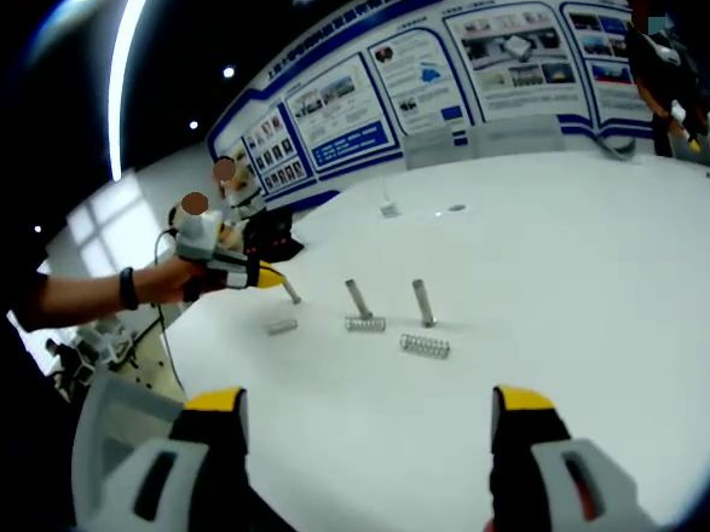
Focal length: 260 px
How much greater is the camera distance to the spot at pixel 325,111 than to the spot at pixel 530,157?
164.6 centimetres.
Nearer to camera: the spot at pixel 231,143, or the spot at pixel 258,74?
The spot at pixel 258,74.
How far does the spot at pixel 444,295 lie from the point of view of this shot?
30.0 centimetres.
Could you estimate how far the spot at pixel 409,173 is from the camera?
109.0 centimetres.
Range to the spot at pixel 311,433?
20.0 centimetres.
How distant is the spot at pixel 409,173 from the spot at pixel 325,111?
185.8 centimetres.
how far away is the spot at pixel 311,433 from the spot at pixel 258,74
373.8 centimetres.
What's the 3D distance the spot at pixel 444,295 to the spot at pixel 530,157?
80.5 centimetres.
